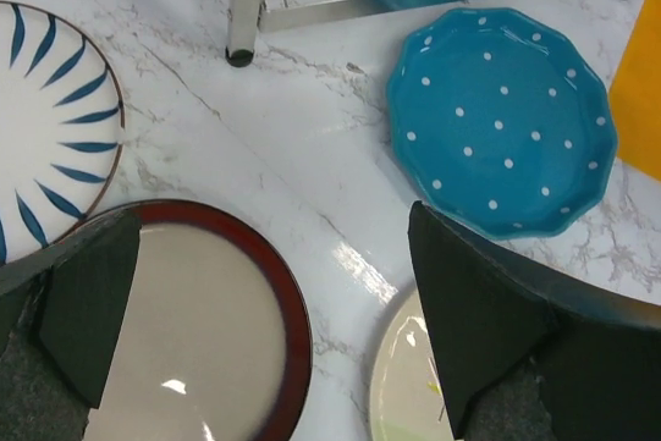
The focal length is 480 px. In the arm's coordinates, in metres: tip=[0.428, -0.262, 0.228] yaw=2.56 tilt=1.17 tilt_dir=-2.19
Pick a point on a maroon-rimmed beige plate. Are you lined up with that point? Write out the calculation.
Maroon-rimmed beige plate: pixel (211, 369)
Going straight down, the gripper lands at: (250, 266)
Offset right in the image ≈ -0.026 m
Offset up in the image ≈ -0.070 m
Image right, in the arm's axes = (cos(yaw), sin(yaw)) = (cos(2.56), sin(2.56)) = (-0.836, 0.549)
Image up, in the arm's axes = (-sin(yaw), cos(yaw)) = (-0.549, -0.836)
Move = offset right × image right + offset up × image up = -0.026 × (-0.836, 0.549) + (-0.070) × (-0.549, -0.836) = (0.060, 0.044) m
New position = tip + move = (0.428, -0.262) + (0.060, 0.044) = (0.488, -0.218) m
Distance to move = √(0.060² + 0.044²) = 0.074 m
Lined up (within 0.02 m)? 0.074 ≥ 0.02, so no
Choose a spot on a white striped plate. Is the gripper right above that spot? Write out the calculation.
White striped plate: pixel (3, 108)
Going straight down, the gripper lands at: (250, 266)
Offset right in the image ≈ -0.186 m
Offset up in the image ≈ 0.114 m
Image right, in the arm's axes = (cos(yaw), sin(yaw)) = (cos(2.56), sin(2.56)) = (-0.836, 0.549)
Image up, in the arm's axes = (-sin(yaw), cos(yaw)) = (-0.549, -0.836)
Move = offset right × image right + offset up × image up = -0.186 × (-0.836, 0.549) + 0.114 × (-0.549, -0.836) = (0.093, -0.197) m
New position = tip + move = (0.428, -0.262) + (0.093, -0.197) = (0.521, -0.459) m
Distance to move = √(0.093² + (-0.197)²) = 0.218 m
Lined up (within 0.02 m)? 0.218 ≥ 0.02, so no
